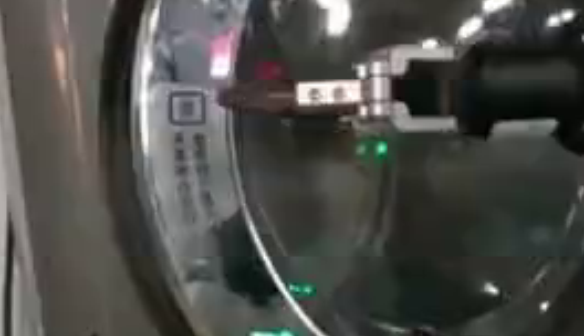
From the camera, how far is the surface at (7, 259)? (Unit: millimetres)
1169 millimetres

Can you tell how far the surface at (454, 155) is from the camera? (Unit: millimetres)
591 millimetres

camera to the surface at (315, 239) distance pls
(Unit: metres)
0.558 metres

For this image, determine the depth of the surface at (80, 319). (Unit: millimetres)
502 millimetres

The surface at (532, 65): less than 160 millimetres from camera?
no

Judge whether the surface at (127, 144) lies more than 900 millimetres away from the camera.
no

